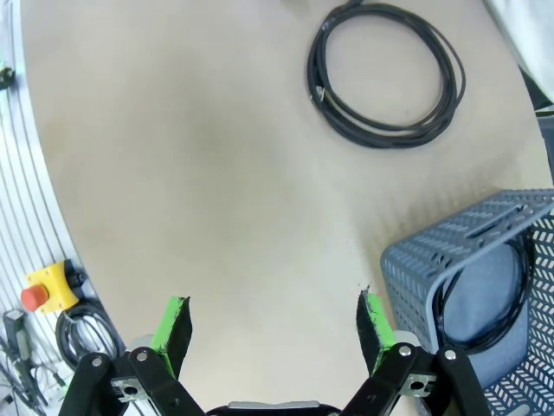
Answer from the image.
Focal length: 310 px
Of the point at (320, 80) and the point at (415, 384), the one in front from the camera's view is the point at (415, 384).
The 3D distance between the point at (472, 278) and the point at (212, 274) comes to 29.9 centimeters.
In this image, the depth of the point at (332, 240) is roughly 31.1 centimeters.
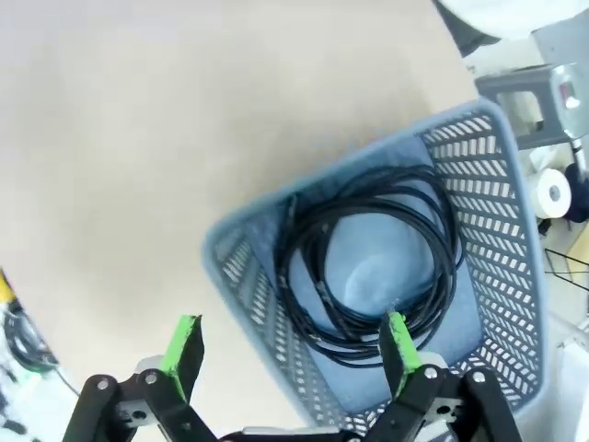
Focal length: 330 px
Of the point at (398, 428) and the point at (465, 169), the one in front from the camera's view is the point at (398, 428).
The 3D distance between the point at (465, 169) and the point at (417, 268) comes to 12.0 centimeters.
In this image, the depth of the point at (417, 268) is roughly 33.5 centimeters.
